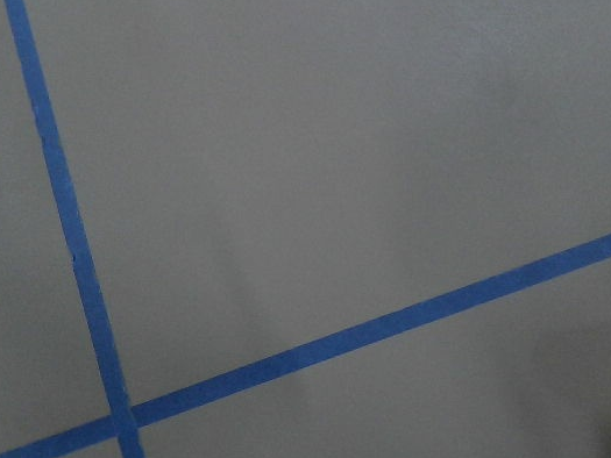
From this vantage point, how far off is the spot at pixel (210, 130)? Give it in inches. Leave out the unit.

10.7

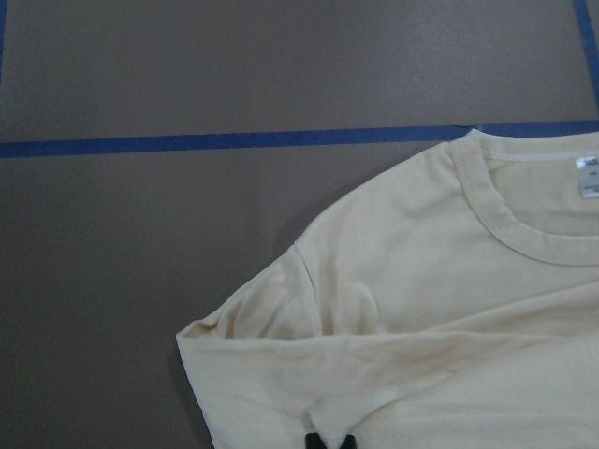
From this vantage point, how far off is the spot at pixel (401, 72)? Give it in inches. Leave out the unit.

11.3

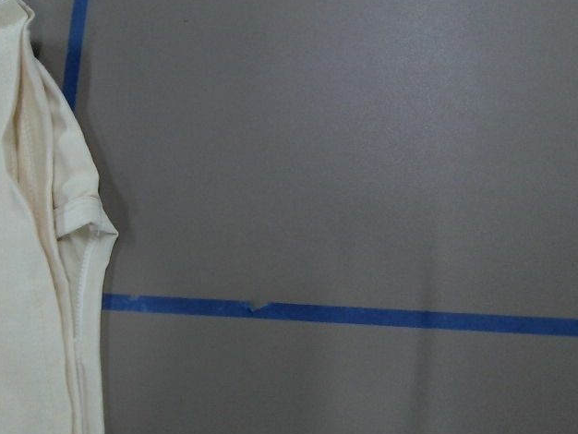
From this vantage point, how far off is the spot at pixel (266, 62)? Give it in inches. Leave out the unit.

11.0

